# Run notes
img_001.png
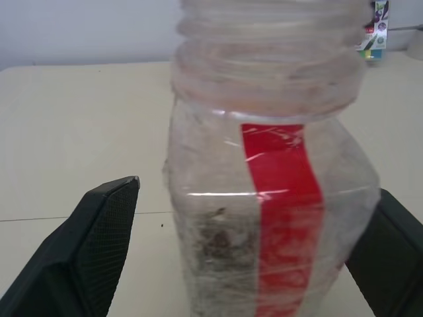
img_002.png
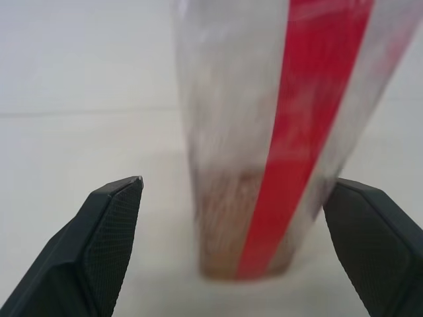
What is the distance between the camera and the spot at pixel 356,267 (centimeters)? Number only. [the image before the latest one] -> 7.6
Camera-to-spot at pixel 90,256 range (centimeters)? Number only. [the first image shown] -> 6.2
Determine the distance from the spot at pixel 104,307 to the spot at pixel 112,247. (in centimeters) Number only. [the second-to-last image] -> 1.5
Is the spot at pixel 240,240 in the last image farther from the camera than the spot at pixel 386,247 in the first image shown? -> Yep
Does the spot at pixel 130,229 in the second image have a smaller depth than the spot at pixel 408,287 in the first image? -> Nope
